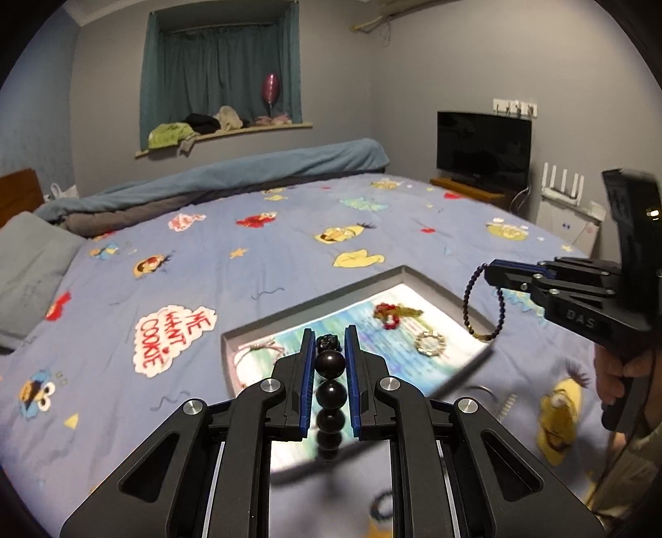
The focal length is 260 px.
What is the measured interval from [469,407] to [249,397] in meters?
0.071

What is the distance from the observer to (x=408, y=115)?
1.856 meters

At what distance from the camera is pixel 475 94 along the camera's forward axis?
1230 millimetres

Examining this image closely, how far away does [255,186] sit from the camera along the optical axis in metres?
1.054

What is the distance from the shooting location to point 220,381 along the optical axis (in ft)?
0.866

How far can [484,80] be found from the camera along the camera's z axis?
3.639ft

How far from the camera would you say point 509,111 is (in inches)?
41.75

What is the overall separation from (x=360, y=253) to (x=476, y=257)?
246 millimetres

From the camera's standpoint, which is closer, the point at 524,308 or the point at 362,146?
the point at 524,308

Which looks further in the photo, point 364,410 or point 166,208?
point 166,208

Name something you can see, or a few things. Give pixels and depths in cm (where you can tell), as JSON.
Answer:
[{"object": "curtained window", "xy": [219, 69]}, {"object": "bed", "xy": [256, 265], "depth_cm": 50.2}]

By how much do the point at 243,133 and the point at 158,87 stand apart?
100.6 cm

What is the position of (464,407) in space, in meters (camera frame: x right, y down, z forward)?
(0.042, 0.042, 0.064)

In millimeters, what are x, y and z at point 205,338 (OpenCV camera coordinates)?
(-179, 93, 325)

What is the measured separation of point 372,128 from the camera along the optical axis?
2.325 m

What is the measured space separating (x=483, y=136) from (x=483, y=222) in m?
1.013

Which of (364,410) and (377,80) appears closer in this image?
(364,410)

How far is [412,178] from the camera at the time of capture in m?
2.065
